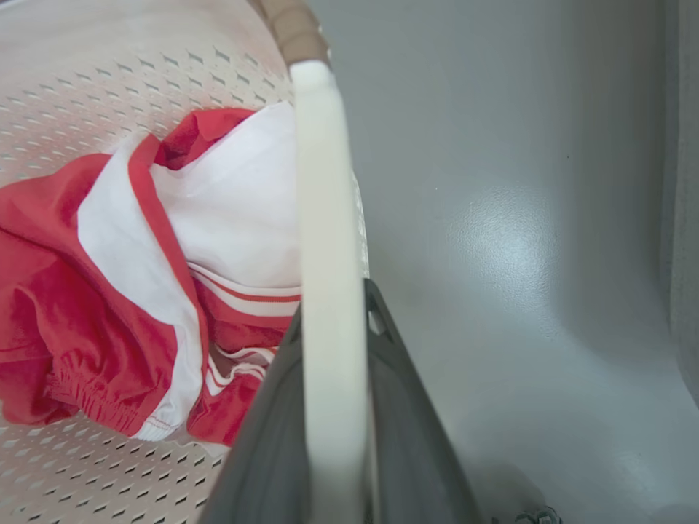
[request] Report the depth value at pixel [0, 244]. Give it in millimetres.
[reply] 168
[request] Estimate the camera's range to pixel [197, 303]. Give it in millimetres.
[reply] 161
[request] camera to pixel [220, 282] distance pls
Give it in millimetres.
[reply] 161
[request] how far away is pixel [233, 363] from the camera in this shot
Give it in millimetres.
[reply] 173
[request] Determine whether pixel [105, 352] is positioned at a distance of less than 90 mm from the camera.
[reply] No
[request] Depth to pixel [143, 228], please. Give it in millimetres.
[reply] 154
[request] What's the distance from my viewpoint to pixel [162, 263] in millimetres?
[reply] 156
